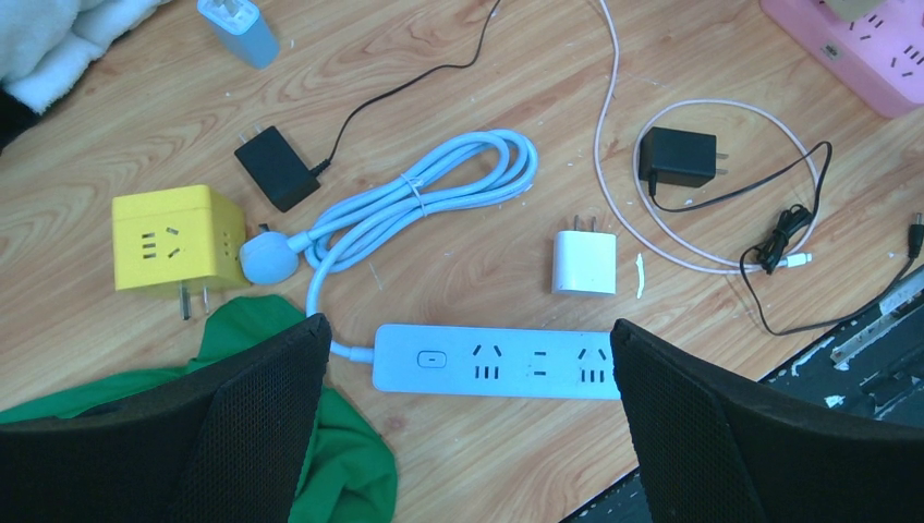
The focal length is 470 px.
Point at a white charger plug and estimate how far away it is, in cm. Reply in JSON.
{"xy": [585, 247], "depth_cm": 32.5}
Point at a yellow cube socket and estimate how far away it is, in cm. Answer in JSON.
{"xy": [178, 226], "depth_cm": 28.2}
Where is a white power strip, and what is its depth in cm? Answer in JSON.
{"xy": [434, 360], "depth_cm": 30.5}
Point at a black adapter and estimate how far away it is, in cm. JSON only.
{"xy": [283, 177], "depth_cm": 32.5}
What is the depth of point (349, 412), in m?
0.31
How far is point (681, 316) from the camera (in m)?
0.35
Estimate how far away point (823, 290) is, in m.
0.35
